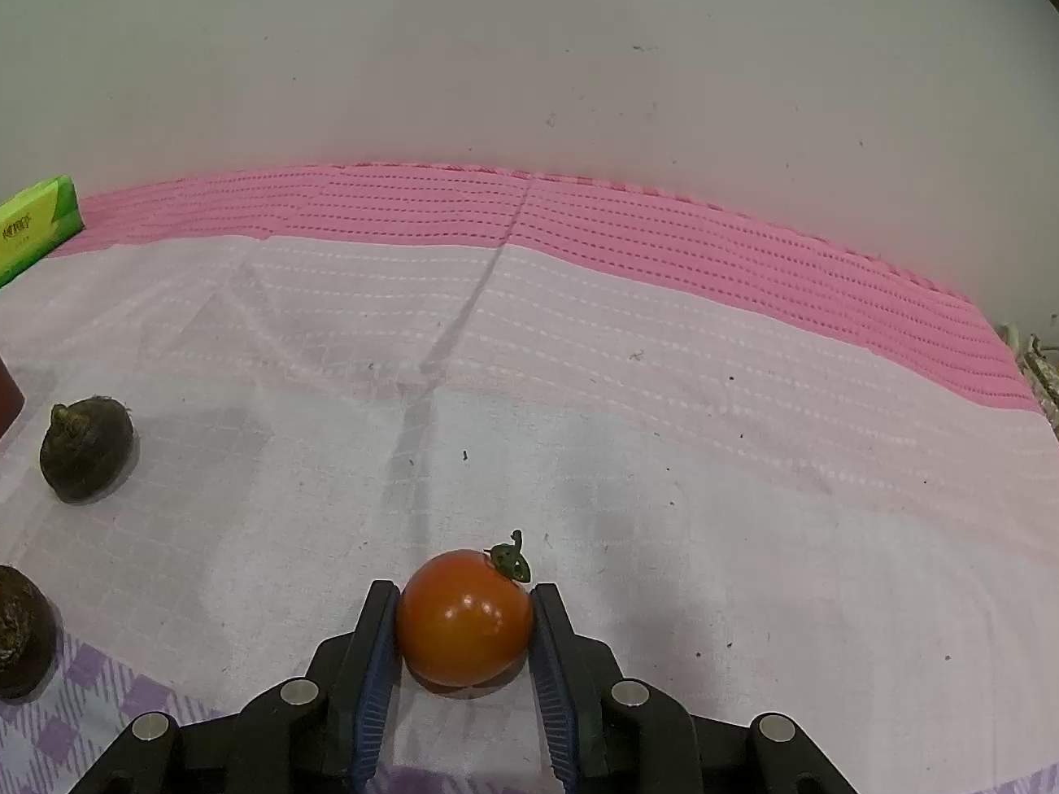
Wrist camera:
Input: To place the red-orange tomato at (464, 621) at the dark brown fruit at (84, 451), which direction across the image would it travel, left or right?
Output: left
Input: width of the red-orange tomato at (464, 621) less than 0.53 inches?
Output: no
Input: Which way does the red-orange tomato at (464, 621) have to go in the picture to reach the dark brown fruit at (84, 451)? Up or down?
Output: up
